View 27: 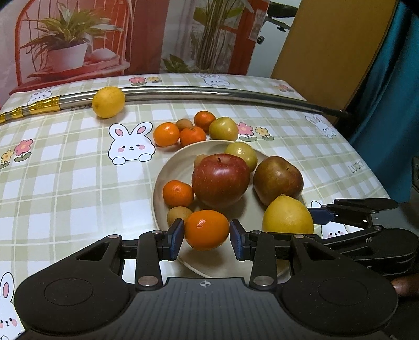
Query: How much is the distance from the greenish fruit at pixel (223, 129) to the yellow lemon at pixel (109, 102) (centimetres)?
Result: 18.9 centimeters
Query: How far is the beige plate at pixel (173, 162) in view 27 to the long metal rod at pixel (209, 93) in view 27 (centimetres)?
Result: 21.3 centimeters
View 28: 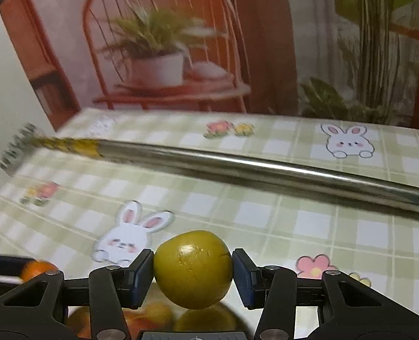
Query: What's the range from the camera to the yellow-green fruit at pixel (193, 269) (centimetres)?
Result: 12.6 centimeters
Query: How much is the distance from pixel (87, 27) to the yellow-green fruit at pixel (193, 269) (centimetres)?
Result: 71.6 centimeters
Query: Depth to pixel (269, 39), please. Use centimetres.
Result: 53.6 centimeters
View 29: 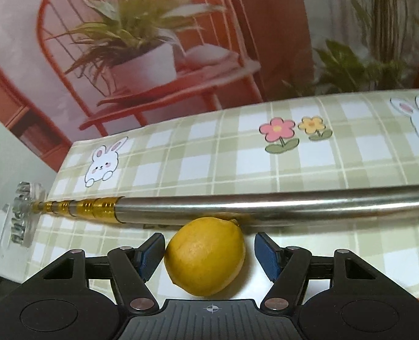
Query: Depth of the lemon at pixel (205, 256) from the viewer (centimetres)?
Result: 14.2 centimeters
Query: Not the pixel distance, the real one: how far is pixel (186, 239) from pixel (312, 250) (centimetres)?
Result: 10.0 centimeters
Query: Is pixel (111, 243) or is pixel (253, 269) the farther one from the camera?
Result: Pixel (111, 243)
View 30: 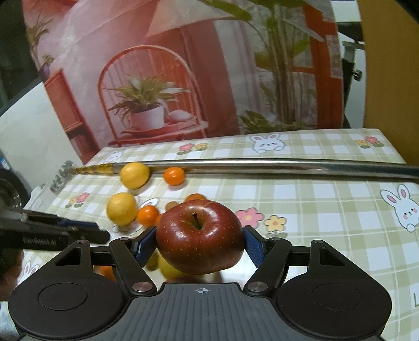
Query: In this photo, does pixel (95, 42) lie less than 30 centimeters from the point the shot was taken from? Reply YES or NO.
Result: NO
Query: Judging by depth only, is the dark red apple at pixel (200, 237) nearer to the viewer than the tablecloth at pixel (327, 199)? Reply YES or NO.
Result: YES
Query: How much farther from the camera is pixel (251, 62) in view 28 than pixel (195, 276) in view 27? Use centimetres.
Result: 40.8 centimeters
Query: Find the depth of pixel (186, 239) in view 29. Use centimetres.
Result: 15.0 centimeters
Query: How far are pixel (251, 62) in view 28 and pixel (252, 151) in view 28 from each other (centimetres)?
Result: 30.2 centimeters
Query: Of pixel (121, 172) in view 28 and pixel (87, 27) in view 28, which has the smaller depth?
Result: Pixel (121, 172) in view 28
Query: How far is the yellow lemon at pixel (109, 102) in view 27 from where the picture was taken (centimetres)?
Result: 27.1 centimeters
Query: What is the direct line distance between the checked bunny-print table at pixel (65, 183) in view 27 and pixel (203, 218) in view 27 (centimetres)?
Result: 19.5 centimeters
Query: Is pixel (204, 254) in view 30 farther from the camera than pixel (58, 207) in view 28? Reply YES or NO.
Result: NO
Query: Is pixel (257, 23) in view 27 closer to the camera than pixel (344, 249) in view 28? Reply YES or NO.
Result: NO
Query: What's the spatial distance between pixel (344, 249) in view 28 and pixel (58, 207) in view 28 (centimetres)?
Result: 37.7 centimeters
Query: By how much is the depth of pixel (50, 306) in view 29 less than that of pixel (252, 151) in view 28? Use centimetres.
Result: 33.6 centimeters
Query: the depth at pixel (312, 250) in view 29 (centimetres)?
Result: 16.2 centimeters
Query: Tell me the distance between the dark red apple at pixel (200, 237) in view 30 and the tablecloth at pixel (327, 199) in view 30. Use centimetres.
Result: 23.7 centimeters
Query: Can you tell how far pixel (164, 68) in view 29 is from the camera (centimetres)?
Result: 42.5 centimeters
